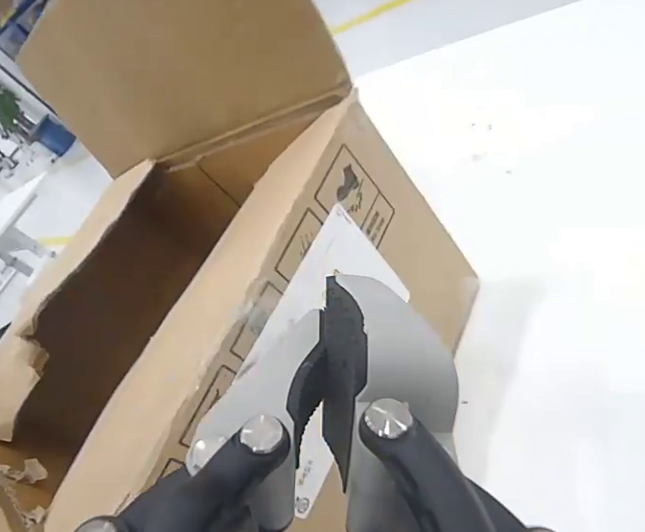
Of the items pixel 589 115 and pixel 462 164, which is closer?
pixel 589 115

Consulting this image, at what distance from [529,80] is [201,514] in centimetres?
44.8

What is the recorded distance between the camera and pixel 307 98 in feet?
0.767

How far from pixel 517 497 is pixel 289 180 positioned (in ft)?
0.630

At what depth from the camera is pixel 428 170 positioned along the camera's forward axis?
42.4cm

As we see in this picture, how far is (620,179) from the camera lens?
0.294 metres

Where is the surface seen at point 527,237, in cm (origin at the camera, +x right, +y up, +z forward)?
(13.7, 2.0, 31.2)

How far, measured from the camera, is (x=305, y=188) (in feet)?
0.651

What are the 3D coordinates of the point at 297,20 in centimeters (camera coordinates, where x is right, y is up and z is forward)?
(-1.2, 10.8, 21.2)

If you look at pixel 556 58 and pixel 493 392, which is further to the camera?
pixel 556 58

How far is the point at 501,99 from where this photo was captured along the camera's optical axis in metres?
0.421

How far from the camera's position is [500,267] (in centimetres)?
31.1

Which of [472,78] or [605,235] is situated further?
[472,78]

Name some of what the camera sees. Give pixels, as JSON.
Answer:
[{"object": "white label", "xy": [324, 274]}]

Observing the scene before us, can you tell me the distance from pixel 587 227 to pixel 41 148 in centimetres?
763.7

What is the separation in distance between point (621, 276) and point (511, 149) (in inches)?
6.16

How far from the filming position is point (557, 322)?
0.861 ft

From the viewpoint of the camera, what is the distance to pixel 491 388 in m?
0.263
